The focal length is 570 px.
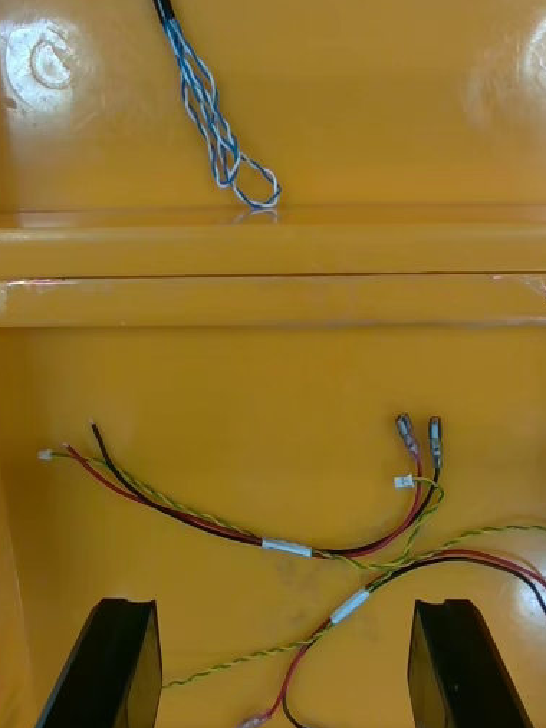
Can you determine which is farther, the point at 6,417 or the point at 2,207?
the point at 6,417

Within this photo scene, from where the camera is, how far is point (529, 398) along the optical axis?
0.800 ft

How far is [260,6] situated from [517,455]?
214 millimetres

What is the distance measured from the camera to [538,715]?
29.1 cm

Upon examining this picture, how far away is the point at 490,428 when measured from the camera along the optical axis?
24.8 centimetres

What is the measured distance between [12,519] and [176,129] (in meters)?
0.19

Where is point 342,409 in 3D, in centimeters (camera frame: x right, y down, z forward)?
(3.1, 2.0, 24.9)

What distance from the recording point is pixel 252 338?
242mm

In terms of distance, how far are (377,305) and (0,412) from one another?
18.0 centimetres

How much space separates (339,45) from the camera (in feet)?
0.69

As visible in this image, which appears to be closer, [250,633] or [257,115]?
[257,115]

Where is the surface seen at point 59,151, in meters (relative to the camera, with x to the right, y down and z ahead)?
(-0.086, -0.085, 0.226)

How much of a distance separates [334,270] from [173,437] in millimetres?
121

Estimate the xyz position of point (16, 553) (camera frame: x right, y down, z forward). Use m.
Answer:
(-0.123, 0.091, 0.278)

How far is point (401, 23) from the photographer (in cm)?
20.7

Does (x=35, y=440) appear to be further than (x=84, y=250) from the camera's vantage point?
Yes

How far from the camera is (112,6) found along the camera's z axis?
0.21 m

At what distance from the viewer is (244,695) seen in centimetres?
29.5

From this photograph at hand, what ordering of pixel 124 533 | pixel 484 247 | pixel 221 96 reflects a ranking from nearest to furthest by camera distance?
pixel 484 247
pixel 221 96
pixel 124 533

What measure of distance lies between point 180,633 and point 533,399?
0.665 feet

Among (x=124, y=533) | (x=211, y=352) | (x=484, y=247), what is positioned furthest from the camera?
(x=124, y=533)

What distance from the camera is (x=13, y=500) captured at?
270 millimetres

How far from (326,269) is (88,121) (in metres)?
0.12
